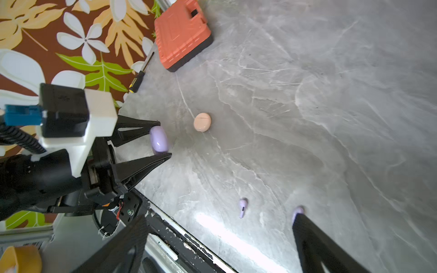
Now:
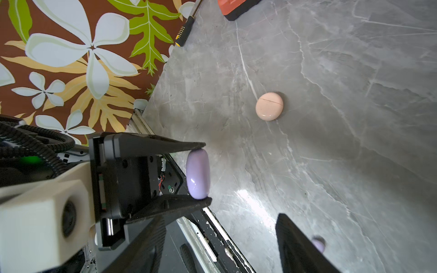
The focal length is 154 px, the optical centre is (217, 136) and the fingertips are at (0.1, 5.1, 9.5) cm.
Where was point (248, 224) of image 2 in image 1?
[199, 212]
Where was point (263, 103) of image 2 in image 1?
[198, 120]
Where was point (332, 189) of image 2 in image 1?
[245, 163]
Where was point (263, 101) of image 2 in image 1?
[198, 119]
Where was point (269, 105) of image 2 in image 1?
[202, 120]
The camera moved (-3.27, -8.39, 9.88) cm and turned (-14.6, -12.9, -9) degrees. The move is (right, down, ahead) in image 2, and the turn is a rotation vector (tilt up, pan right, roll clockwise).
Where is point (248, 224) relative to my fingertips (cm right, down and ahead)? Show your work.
Same point in image 1: (199, 212)
Lens distortion: small
Corrected for the turn = (199, 212) rotated by (14.6, 12.9, 9) degrees = (226, 167)
Disparity in y = 167 - 224 = -57 px
Pixels from centre = 167 - 136 = 31 px
Depth = (focal length * move down - pixels from centre * move ahead) / disparity = (154 * (-8.39) - 31 * 9.88) / (-57) = (-1292.06 - 306.28) / (-57) = -1598.34 / (-57) = 28.0 cm
Right of the camera: about 5.6 cm
Down from the camera: about 15.0 cm
From the fingertips = (right, down, depth) - fingertips = (5.6, 15.0, 28.0) - (0.1, 5.1, 9.5) = (5.5, 9.9, 18.5) cm
Would the fingertips close on that exact spot? no
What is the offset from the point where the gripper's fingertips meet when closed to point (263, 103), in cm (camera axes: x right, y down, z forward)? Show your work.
Same point in image 1: (198, 120)
Lens distortion: small
Corrected for the turn = (198, 120) rotated by (14.6, 12.9, 9) degrees = (239, 78)
Disparity in y = 78 - 103 = -25 px
Pixels from centre = 78 - 136 = -58 px
Depth = (focal length * move down - pixels from centre * move ahead) / disparity = (154 * (-8.39) - (-58) * 9.88) / (-25) = (-1292.06 - (-573.04)) / (-25) = -719.02 / (-25) = 28.8 cm
Right of the camera: about 8.6 cm
Down from the camera: about -5.6 cm
From the fingertips = (right, down, depth) - fingertips = (8.6, -5.6, 28.8) - (0.1, 5.1, 9.5) = (8.5, -10.7, 19.3) cm
Would the fingertips close on that exact spot? no
